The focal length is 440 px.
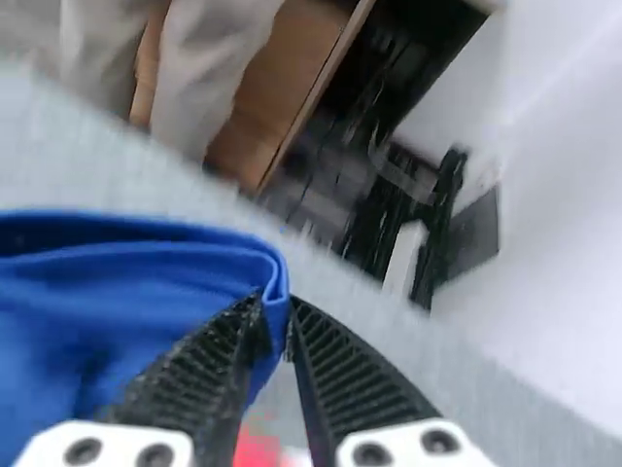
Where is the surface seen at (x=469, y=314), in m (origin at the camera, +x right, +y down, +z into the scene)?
(0.338, 0.179, 0.910)

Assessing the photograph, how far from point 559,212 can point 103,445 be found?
0.919 metres

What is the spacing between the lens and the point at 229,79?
2.340 feet

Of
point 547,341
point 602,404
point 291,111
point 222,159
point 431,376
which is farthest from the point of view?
point 222,159

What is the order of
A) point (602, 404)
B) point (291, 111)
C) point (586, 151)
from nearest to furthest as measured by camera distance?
point (602, 404) < point (586, 151) < point (291, 111)

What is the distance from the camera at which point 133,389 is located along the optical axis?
88 mm

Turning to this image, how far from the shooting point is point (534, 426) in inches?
15.58

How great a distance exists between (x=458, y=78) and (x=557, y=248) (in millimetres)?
676

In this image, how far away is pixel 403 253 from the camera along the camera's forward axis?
1103 millimetres

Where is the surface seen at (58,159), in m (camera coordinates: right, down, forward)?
(-0.198, -0.055, 0.356)

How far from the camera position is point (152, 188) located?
37.3 cm

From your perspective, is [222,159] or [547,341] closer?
[547,341]

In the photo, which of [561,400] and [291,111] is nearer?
[561,400]

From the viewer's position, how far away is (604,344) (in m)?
0.601

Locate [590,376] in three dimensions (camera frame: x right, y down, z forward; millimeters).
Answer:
(383, 199, 594)

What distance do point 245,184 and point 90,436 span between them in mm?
1147

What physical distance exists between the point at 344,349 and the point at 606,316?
671mm

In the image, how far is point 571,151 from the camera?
893 millimetres

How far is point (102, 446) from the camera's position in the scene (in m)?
0.072

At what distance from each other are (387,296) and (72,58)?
664mm

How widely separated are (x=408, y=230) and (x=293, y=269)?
0.820 m

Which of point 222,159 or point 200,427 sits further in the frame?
point 222,159

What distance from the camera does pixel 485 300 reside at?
0.893m
